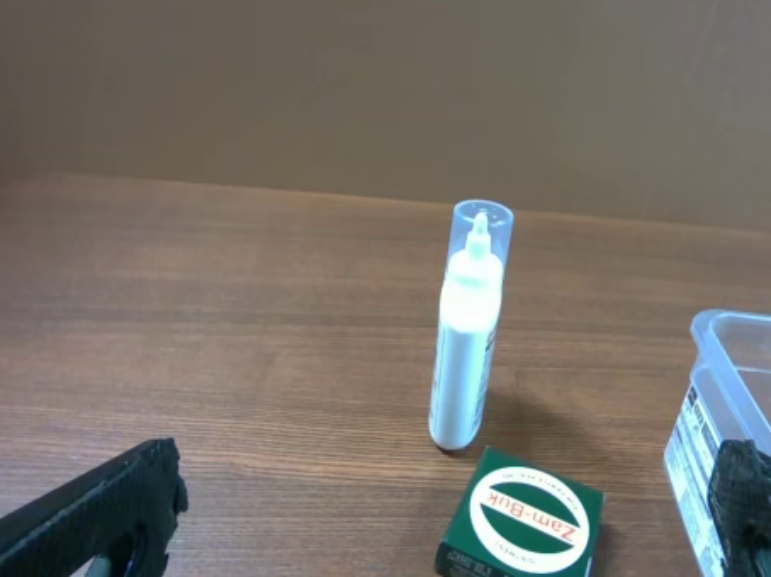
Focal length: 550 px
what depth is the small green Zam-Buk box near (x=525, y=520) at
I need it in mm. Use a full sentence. Relative to the camera, the small green Zam-Buk box near (x=525, y=520) sits at a depth of 256 mm.
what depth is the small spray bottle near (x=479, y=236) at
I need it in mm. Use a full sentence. Relative to the camera, the small spray bottle near (x=479, y=236) sits at a depth of 271 mm.
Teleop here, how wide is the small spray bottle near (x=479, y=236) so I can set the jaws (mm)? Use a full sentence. To fit around the small spray bottle near (x=479, y=236), the fingers should spread 28 mm.
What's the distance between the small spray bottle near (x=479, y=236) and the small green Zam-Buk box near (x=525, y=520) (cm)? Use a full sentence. From the small spray bottle near (x=479, y=236) to the small green Zam-Buk box near (x=525, y=520) it is 13.5 cm.
